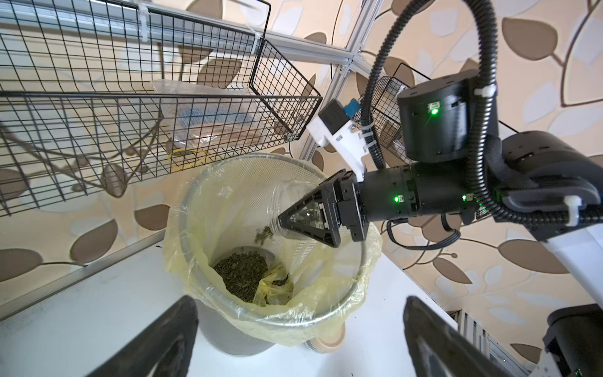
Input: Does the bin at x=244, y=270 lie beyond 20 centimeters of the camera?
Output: yep
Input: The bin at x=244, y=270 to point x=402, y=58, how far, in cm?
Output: 64.8 centimeters
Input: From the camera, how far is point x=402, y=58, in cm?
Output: 56.4 centimeters
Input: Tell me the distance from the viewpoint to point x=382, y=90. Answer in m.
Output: 0.589 meters
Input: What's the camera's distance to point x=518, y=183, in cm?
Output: 17.4 centimeters
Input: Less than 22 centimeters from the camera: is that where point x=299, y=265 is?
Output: nope
